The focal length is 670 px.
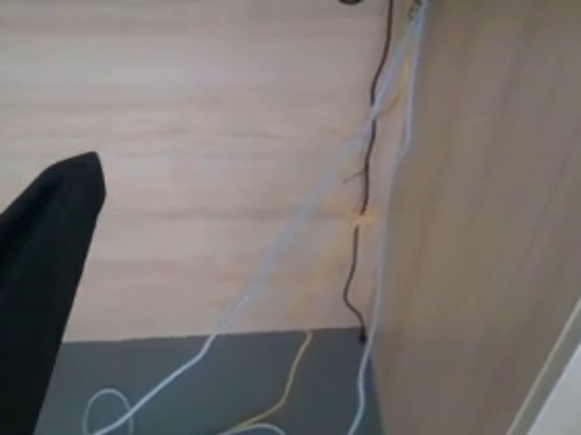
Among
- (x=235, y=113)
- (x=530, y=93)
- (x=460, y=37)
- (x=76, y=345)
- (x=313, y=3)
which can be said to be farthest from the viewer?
(x=76, y=345)

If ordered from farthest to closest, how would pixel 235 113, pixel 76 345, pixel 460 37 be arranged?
pixel 76 345 → pixel 235 113 → pixel 460 37

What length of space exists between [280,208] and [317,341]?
30.6 cm

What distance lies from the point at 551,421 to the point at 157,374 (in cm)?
76.3

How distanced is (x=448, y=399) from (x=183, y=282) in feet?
1.66

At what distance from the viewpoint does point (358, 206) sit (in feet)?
3.34

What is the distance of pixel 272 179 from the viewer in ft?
3.20

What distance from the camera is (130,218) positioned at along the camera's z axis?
3.327 feet

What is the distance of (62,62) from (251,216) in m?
0.35

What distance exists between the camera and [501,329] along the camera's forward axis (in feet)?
2.04

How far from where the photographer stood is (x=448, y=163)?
2.432 feet

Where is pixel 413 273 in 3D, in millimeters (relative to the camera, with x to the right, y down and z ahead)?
(167, 75, 900)

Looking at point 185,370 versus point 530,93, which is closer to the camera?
point 530,93

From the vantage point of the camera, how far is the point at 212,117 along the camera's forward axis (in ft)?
2.93

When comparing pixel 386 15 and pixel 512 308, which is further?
pixel 386 15

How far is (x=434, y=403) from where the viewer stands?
2.746ft

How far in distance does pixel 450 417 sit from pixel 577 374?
29.0 cm

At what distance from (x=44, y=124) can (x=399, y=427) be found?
0.67 m

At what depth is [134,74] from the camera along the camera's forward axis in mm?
837

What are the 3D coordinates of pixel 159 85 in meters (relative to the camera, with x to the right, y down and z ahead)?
(-0.163, -0.166, 0.852)

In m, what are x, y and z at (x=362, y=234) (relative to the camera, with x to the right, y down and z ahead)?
(0.115, 0.027, 1.055)

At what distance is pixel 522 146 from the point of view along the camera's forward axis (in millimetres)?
559
